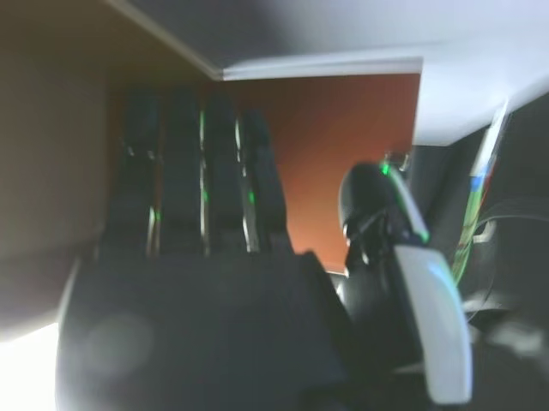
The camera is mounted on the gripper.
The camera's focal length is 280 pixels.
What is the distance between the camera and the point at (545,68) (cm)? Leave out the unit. 22.9
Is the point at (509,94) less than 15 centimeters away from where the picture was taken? nope
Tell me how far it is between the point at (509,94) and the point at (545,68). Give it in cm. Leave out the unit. 6.5
